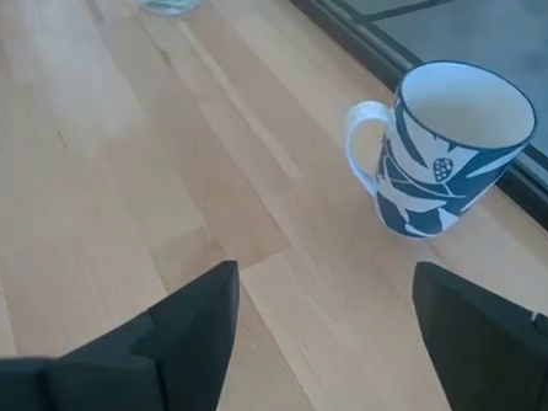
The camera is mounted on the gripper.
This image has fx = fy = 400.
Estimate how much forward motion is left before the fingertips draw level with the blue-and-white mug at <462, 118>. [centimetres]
20.0 centimetres
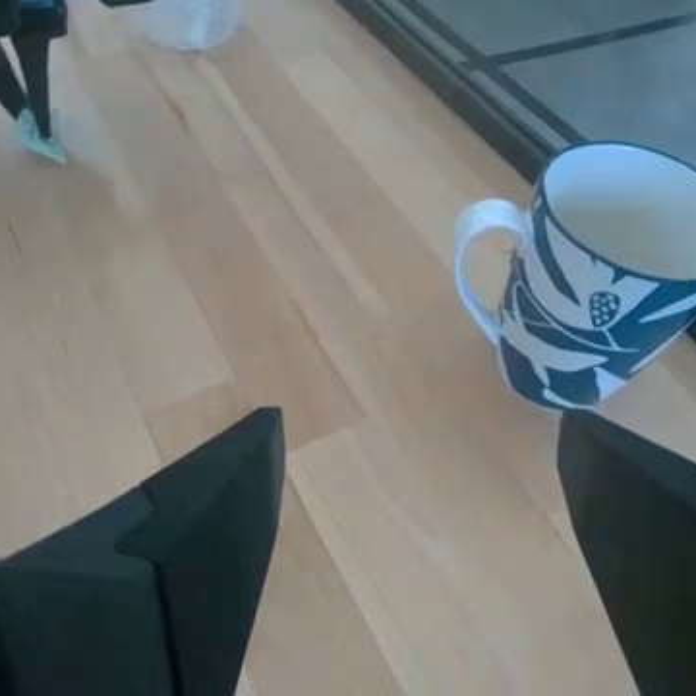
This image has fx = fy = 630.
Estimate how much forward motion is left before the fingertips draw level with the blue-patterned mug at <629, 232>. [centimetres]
20.0 centimetres
